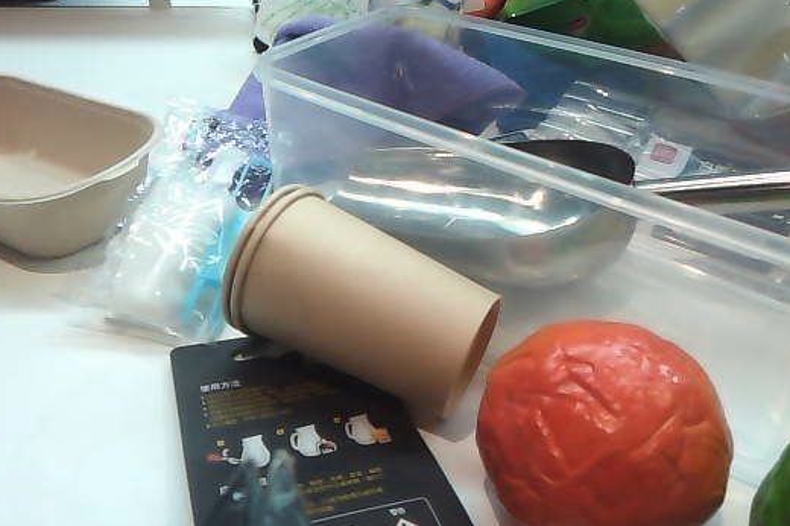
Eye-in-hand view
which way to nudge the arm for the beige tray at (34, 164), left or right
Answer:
Left
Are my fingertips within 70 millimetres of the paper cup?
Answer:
No
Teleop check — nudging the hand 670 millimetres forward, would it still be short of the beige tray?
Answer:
No
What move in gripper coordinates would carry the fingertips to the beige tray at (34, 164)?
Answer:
193 millimetres left / 112 millimetres down / 350 millimetres forward
